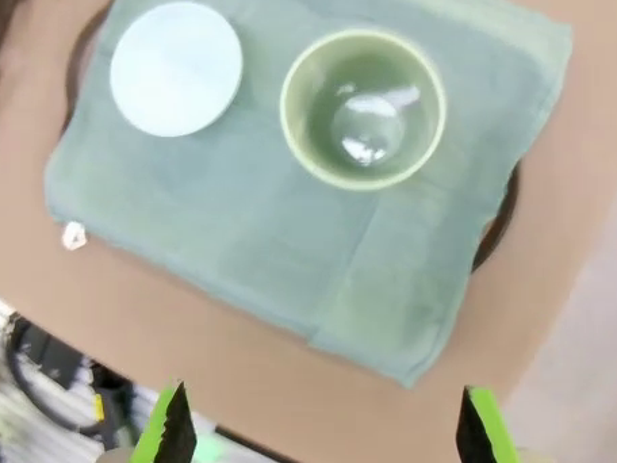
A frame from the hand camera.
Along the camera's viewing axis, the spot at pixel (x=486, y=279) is 0.416 metres out.
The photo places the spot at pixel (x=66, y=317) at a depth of 0.487 metres.
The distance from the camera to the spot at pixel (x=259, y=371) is 0.463 metres.
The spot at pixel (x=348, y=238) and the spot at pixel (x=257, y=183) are 0.093 metres apart.
